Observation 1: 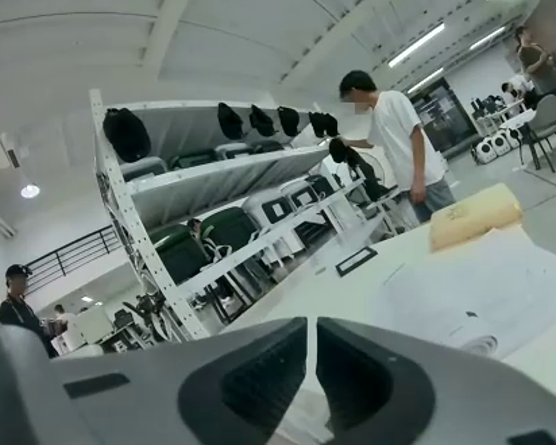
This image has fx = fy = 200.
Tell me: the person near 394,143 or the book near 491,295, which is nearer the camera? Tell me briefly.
Going with the book.
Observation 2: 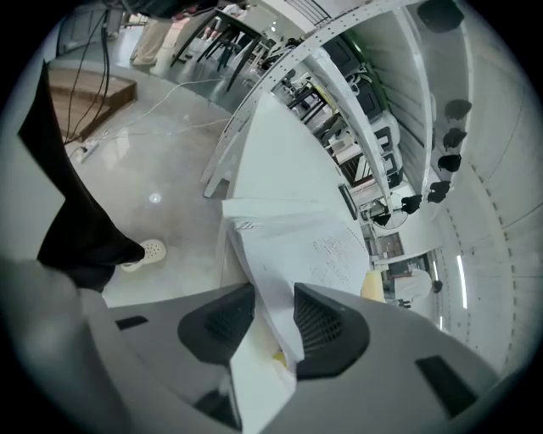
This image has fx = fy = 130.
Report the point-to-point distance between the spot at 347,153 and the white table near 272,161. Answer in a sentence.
I'd say 166.9 inches.
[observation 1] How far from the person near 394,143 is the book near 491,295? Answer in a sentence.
That's roughly 45.7 inches.
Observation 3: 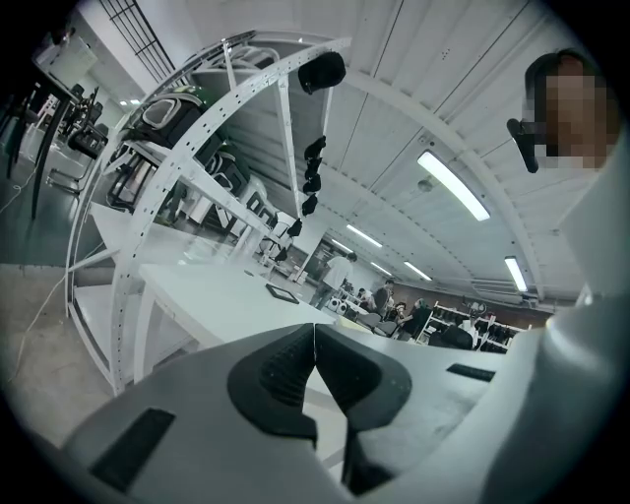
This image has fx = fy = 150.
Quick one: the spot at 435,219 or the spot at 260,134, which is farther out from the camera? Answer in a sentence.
The farther one is the spot at 435,219.
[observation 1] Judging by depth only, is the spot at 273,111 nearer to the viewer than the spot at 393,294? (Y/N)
N
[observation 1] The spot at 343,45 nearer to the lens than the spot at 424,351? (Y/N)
N
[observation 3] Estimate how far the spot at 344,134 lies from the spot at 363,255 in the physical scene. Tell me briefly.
Roughly 152.7 inches in a straight line.
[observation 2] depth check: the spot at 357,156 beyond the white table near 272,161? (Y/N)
Y
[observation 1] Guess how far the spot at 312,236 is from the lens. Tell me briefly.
Looks like 191.5 inches.
